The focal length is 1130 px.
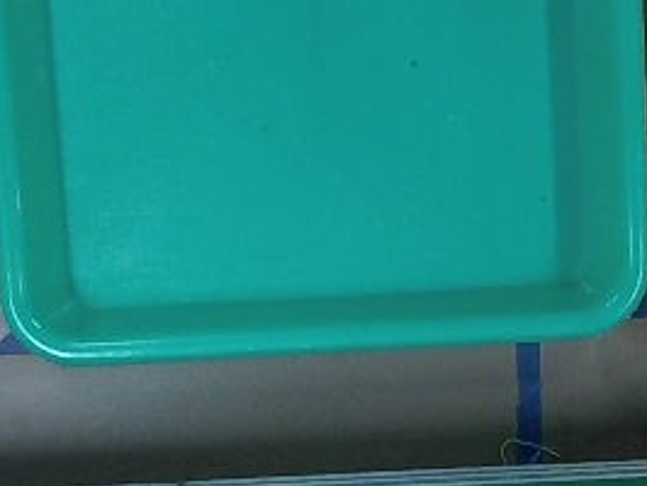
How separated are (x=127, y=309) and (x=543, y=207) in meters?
0.17

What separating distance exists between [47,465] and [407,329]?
16.1cm

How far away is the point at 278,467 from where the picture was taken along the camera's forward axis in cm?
46.5

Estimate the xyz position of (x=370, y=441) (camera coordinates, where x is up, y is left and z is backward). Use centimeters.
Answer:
(-8.2, -1.9, -46.3)

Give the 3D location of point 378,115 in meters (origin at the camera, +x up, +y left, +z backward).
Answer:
(0.051, -0.022, -0.459)

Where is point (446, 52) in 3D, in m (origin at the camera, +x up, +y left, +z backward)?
(0.076, -0.049, -0.457)

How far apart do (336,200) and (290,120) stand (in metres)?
0.04

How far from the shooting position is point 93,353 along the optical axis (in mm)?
441

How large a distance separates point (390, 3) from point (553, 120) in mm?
80

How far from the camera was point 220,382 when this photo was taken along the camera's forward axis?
46.5 cm

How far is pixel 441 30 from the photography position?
0.46 metres

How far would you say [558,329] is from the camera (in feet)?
1.43

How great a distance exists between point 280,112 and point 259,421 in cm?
12.6

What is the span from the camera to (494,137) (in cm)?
45.7

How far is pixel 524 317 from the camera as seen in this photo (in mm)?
436

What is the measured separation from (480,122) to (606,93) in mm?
51

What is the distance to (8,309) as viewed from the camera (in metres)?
0.44

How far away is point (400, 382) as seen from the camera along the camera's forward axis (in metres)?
0.46
